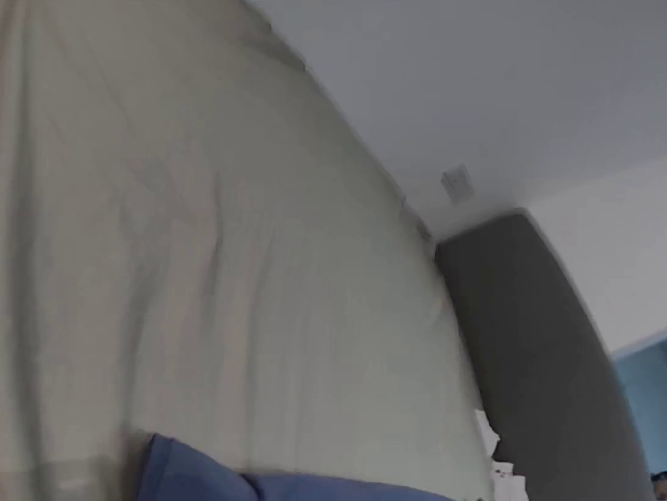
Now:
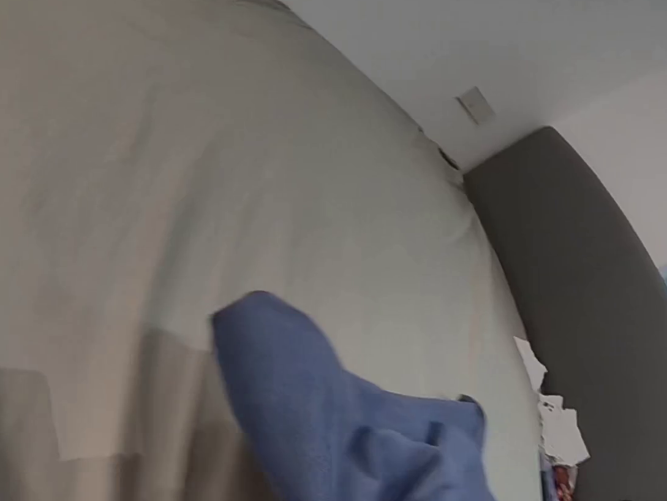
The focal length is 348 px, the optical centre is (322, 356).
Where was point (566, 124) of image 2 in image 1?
[540, 209]
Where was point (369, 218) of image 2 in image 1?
[387, 313]
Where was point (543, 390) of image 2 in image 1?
[496, 457]
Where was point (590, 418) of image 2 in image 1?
[538, 484]
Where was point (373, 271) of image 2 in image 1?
[395, 371]
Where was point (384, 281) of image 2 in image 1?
[401, 379]
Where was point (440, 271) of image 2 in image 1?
[430, 358]
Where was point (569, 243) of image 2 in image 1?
[530, 325]
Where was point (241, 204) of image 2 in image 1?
[313, 313]
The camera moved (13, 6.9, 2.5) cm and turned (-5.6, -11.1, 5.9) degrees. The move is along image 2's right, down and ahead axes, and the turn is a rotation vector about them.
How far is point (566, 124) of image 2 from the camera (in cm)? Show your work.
Same point in image 1: (540, 209)
Lens distortion: too large to triangulate
Depth by eye ≈ 102.5 cm
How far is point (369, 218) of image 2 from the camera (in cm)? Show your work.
Same point in image 1: (387, 313)
Lens distortion: too large to triangulate
Depth by eye ≈ 49.8 cm
